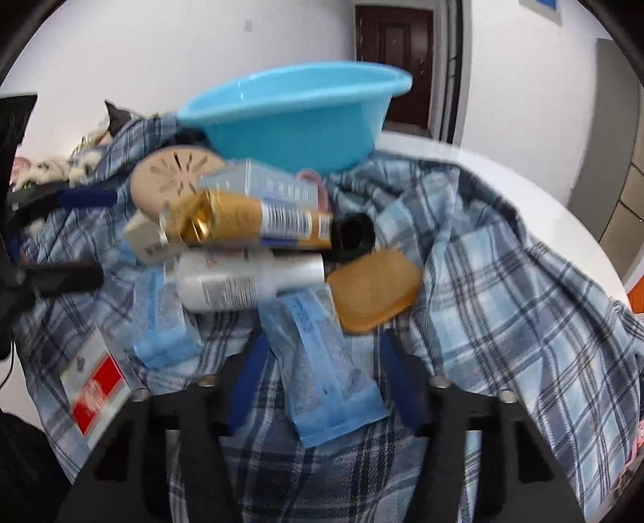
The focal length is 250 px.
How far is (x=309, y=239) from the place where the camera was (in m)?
0.130

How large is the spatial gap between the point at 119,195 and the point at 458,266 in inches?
14.90

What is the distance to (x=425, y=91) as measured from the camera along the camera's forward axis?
290.8cm

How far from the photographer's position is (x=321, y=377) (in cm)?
9.3

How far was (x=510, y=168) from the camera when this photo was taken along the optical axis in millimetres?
1154

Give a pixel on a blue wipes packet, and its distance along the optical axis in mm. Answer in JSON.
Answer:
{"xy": [322, 374], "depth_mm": 94}

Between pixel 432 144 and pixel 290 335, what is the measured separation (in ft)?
1.637

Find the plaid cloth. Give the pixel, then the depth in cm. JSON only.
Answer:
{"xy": [503, 290], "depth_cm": 13.7}

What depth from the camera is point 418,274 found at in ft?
0.482

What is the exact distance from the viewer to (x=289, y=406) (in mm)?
93

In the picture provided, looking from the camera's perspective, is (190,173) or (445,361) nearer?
(445,361)

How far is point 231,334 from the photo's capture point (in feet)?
0.462

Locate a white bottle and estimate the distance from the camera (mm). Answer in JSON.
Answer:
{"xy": [246, 282], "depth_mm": 133}

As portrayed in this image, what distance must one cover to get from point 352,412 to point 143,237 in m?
0.185

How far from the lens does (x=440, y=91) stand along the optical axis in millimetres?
2271

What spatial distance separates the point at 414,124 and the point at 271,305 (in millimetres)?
4390

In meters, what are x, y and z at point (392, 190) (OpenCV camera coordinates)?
(0.067, -0.074, 0.217)

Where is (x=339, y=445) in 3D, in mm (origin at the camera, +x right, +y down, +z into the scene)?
(9, 82, 94)

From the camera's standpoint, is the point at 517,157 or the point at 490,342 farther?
the point at 517,157

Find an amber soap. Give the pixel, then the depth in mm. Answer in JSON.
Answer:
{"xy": [374, 294], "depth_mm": 144}

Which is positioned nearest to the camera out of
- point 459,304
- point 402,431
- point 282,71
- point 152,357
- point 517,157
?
point 402,431

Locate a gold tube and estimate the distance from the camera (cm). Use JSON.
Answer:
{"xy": [242, 221], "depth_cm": 9.1}
